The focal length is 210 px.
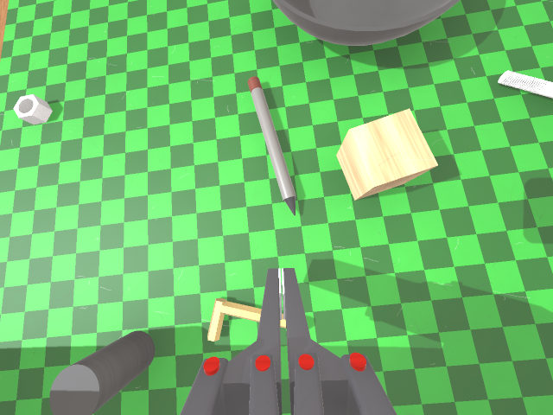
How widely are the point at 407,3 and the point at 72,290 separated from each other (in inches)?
12.99

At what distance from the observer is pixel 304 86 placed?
6.44 inches

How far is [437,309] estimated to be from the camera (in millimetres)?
130

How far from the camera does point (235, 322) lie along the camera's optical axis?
138 millimetres

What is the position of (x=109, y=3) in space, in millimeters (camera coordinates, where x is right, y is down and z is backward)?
(-155, -189, -194)

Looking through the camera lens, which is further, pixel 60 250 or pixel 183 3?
pixel 183 3

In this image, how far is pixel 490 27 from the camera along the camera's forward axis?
0.160 metres

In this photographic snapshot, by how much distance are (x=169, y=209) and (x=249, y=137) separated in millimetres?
80

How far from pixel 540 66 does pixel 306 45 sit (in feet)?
0.558

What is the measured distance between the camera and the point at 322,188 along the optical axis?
14.9 centimetres

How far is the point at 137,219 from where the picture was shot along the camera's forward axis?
0.511 ft

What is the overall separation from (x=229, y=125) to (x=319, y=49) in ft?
0.311

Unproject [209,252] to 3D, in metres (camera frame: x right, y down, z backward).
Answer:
(-0.047, 0.032, -0.147)

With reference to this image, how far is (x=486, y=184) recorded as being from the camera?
0.461 feet

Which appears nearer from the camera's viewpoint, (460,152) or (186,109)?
(460,152)

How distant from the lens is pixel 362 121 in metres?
0.155

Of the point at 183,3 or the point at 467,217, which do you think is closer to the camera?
the point at 467,217
